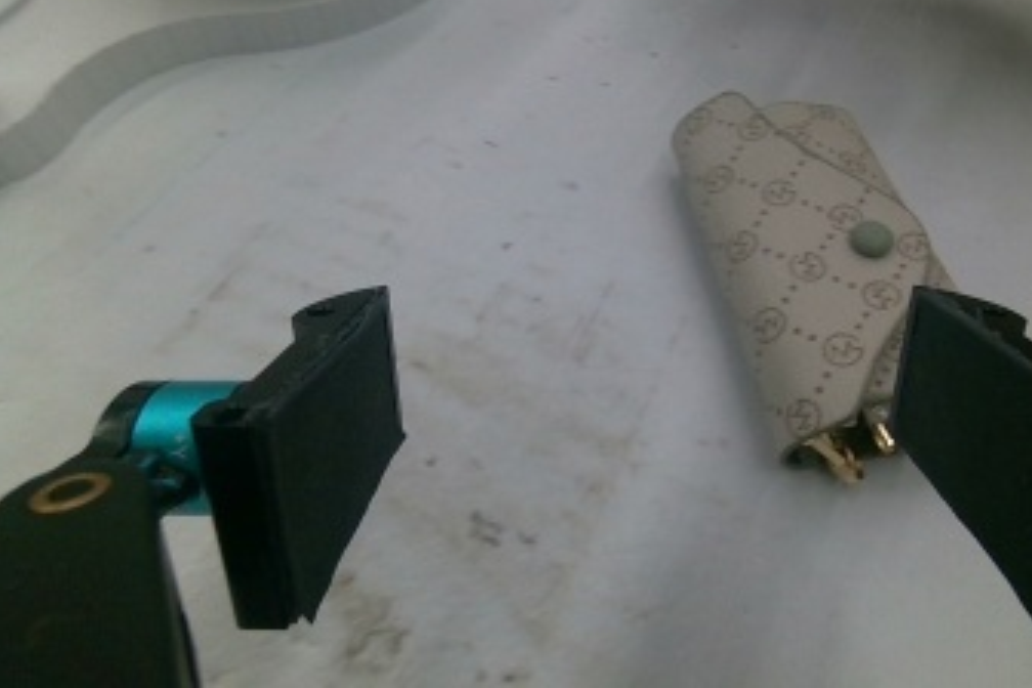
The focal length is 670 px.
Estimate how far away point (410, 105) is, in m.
0.230
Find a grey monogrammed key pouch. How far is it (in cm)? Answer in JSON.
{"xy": [815, 234], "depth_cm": 16.7}
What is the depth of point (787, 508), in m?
0.157
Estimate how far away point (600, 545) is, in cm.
15.0
